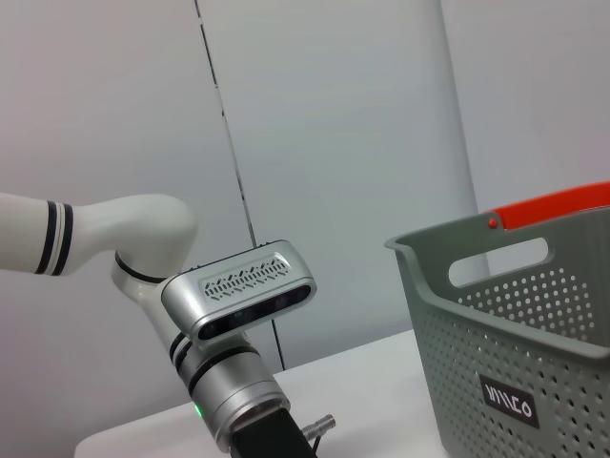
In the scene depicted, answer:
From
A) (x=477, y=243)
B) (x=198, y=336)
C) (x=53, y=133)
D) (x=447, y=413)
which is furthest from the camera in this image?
(x=53, y=133)

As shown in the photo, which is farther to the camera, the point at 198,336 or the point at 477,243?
the point at 477,243

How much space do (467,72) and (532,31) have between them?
13.3cm

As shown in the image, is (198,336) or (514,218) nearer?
(198,336)

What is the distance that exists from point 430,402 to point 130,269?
0.343 m

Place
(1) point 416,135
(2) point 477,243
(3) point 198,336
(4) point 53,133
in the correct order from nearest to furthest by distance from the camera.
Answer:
(3) point 198,336
(2) point 477,243
(4) point 53,133
(1) point 416,135

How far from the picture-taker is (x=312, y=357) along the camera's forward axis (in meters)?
0.907

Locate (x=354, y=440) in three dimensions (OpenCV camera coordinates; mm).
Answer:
(43, 210, 581)

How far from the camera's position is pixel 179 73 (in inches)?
32.31

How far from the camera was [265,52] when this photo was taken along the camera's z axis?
2.767 feet

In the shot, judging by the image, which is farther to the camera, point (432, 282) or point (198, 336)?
point (432, 282)

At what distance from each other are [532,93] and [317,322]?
0.449m

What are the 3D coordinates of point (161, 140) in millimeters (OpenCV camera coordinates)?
(-212, -127, 824)

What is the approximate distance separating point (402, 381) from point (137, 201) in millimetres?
374

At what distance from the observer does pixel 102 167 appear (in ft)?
2.654

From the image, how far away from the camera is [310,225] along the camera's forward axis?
88.7cm

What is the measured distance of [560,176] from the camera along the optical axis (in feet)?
2.479

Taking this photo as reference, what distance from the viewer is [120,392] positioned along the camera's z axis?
83.3 centimetres

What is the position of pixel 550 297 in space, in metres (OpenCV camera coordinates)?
(0.238, 0.066, 0.578)

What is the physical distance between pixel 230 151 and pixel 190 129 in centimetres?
6.4

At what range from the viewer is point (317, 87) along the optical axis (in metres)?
0.866

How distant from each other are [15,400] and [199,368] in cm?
48.4

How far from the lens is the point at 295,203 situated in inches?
34.57
